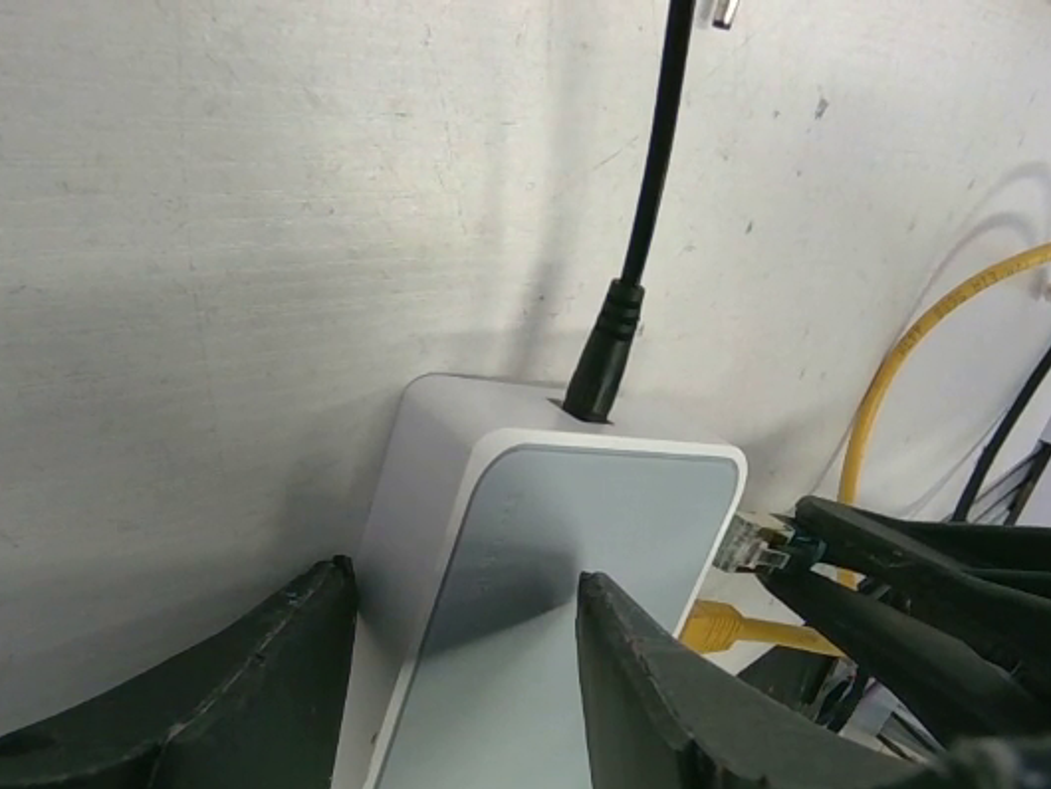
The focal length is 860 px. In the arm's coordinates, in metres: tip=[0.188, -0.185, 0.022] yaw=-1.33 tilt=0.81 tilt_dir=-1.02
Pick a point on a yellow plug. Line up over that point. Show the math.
Yellow plug: pixel (714, 625)
Where the gripper would land: (461, 583)
Offset right in the picture: about 0.069 m
Offset up in the picture: about -0.051 m
Picture right, in the arm's axes = (cos(yaw), sin(yaw)) = (cos(-1.33), sin(-1.33)) = (0.238, -0.971)
Picture up, in the arm's axes = (-sin(yaw), cos(yaw)) = (0.971, 0.238)
Move = offset right * picture right + offset up * picture up = 0.069 * (0.238, -0.971) + (-0.051) * (0.971, 0.238) = (-0.033, -0.079) m
New position = tip + move = (0.188, -0.185) + (-0.033, -0.079) = (0.155, -0.264) m
Length of the move = sqrt((-0.033)^2 + (-0.079)^2) = 0.086 m
Already lined up (within 0.02 m)? 0.086 >= 0.02, so no
